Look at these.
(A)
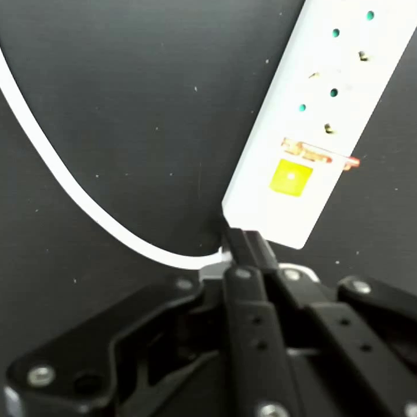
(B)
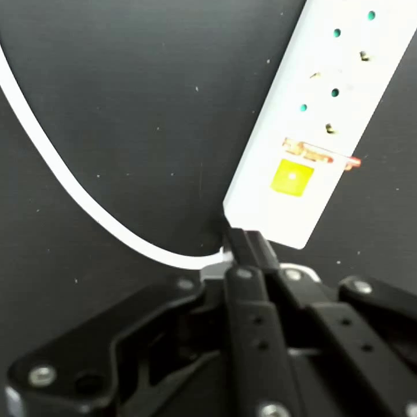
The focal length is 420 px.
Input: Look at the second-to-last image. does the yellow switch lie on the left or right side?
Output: right
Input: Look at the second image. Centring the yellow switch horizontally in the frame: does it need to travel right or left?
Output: left
